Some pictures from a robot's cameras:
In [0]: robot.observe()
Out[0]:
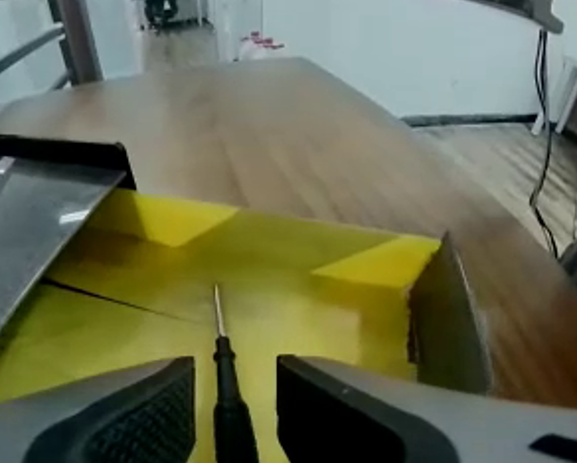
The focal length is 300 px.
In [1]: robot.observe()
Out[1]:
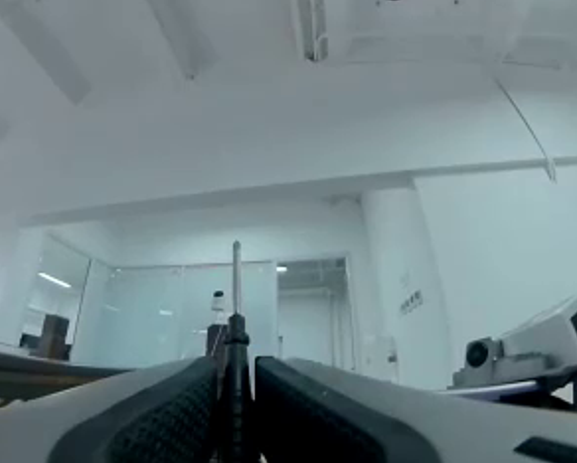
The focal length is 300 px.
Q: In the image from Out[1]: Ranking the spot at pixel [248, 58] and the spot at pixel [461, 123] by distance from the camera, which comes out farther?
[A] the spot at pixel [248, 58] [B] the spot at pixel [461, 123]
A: [A]
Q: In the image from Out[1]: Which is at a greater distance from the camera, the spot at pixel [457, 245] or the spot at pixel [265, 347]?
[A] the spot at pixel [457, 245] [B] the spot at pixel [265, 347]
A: [B]
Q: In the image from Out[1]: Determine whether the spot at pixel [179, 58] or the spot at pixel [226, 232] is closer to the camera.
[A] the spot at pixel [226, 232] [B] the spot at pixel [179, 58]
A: [B]
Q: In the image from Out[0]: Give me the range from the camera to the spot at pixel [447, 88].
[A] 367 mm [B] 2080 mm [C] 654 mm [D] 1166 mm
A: [B]
